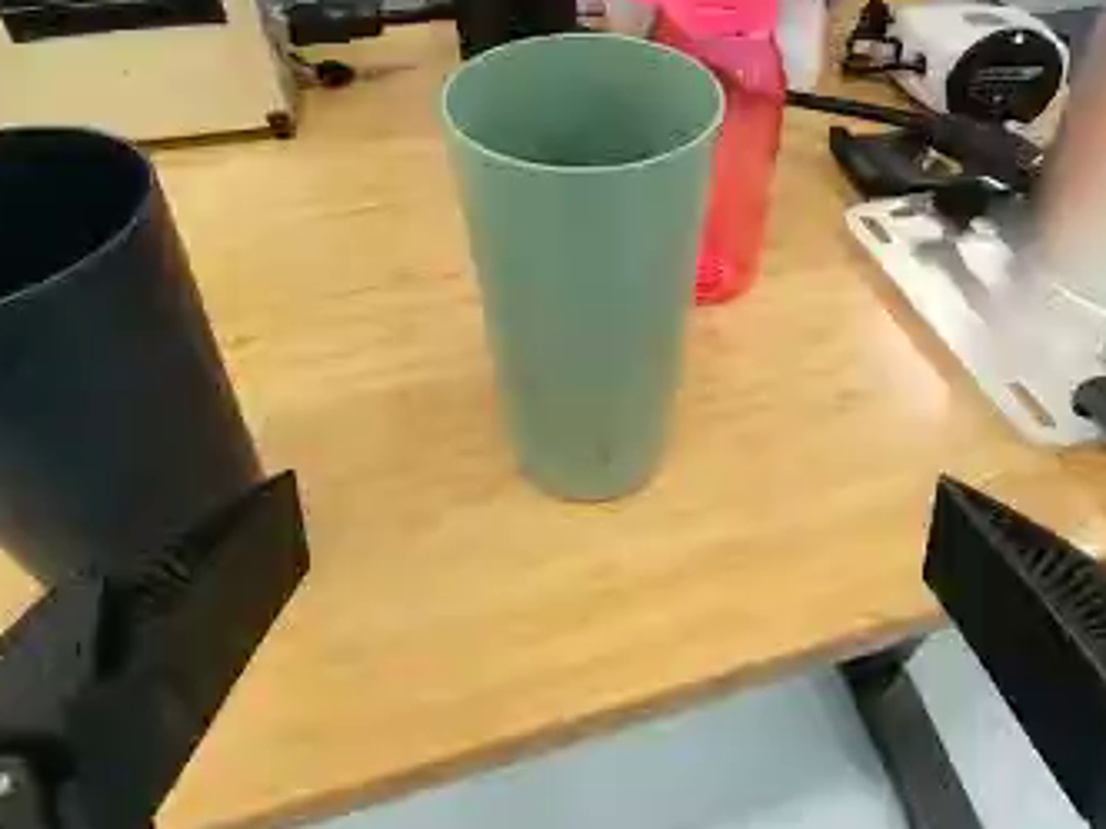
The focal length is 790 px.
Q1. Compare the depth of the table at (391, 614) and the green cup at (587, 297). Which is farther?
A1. The table

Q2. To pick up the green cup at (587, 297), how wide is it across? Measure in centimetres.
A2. 7.2 cm

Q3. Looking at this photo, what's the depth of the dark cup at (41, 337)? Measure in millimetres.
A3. 181 mm

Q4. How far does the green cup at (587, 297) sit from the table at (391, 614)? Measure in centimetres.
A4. 14.7 cm

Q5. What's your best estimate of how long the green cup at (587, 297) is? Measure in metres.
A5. 0.174 m

